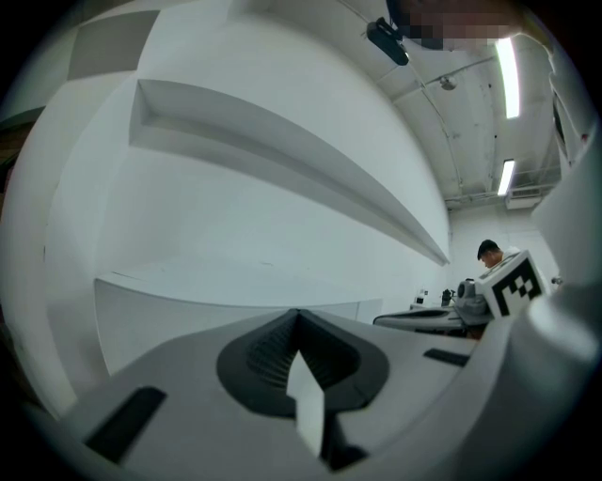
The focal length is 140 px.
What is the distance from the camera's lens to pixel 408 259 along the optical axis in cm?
117.3

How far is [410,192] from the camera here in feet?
2.733

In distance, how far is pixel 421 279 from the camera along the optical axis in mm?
1467

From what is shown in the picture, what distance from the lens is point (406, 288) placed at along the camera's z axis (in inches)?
45.15

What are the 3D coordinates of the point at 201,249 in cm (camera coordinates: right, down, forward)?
(-29.4, 2.8, 37.3)

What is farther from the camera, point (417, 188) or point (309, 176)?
point (417, 188)

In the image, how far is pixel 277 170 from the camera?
0.513 metres

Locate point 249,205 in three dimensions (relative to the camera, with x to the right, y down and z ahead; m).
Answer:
(-0.171, -0.118, 0.457)

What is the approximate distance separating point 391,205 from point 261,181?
2.562 feet

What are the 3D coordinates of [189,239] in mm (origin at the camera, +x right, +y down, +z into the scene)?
(-326, -3, 356)

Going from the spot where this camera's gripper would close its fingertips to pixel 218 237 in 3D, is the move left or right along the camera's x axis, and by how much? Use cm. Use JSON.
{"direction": "left", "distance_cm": 25.9}

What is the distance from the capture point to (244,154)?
44.7 centimetres

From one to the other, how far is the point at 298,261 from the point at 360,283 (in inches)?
16.94

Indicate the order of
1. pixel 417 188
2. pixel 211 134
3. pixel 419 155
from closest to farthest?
pixel 211 134
pixel 417 188
pixel 419 155

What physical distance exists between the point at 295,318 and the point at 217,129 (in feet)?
2.044

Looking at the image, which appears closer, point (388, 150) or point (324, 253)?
point (324, 253)

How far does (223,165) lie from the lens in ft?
1.349

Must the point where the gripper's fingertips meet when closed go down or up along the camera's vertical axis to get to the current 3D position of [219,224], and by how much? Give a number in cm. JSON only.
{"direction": "up", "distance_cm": 10.3}

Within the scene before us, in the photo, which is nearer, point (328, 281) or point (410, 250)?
point (328, 281)

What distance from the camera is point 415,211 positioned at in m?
0.863

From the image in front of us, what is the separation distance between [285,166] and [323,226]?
0.982 feet

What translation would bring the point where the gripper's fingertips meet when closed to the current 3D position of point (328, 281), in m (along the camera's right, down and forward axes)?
(0.120, 0.133, 0.507)

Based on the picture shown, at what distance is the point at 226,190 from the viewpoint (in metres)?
0.417

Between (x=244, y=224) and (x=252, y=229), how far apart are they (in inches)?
1.26

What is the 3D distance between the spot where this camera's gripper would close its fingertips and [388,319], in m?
0.106

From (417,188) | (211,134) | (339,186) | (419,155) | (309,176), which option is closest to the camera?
(211,134)

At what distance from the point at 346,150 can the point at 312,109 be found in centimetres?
20.2
